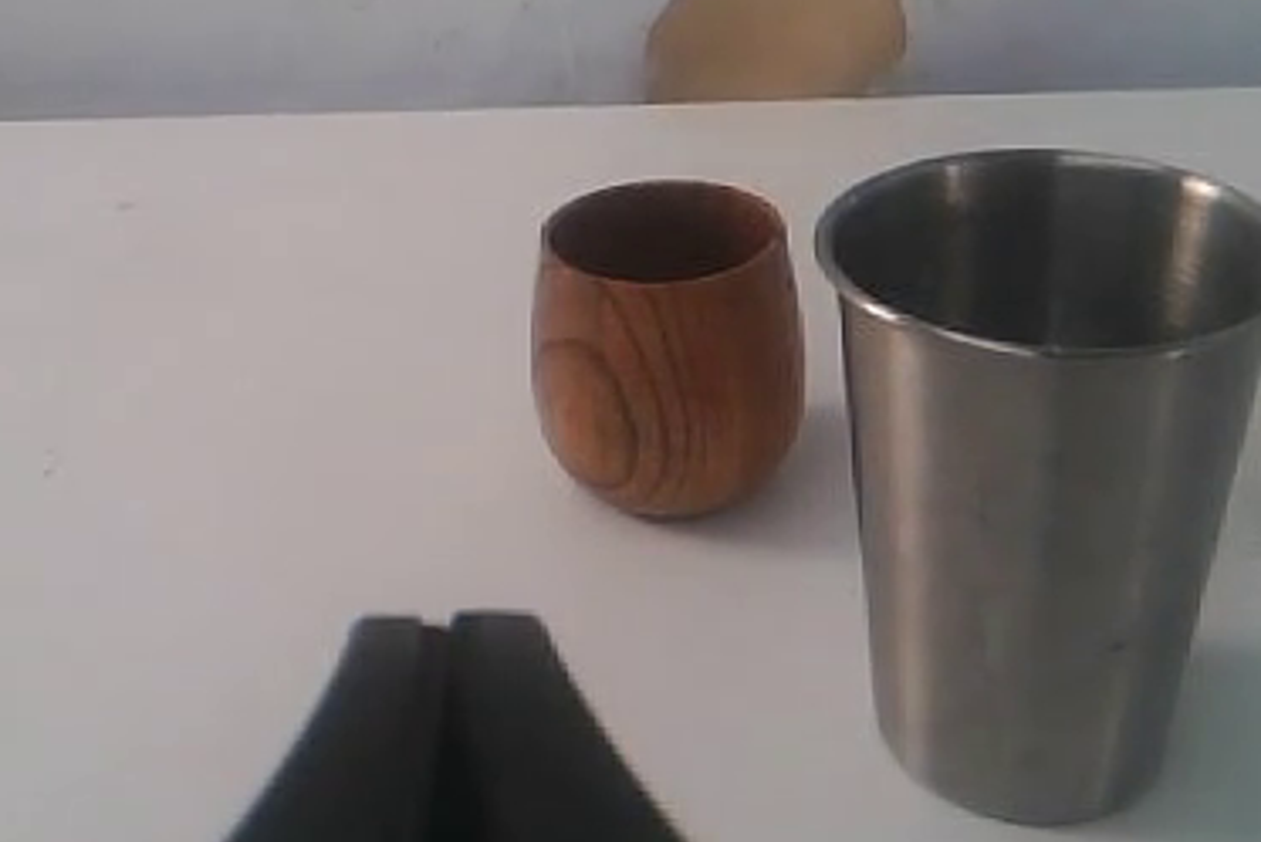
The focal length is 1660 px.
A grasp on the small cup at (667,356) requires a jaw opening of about 0.071m.
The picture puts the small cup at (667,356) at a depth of 0.421m.
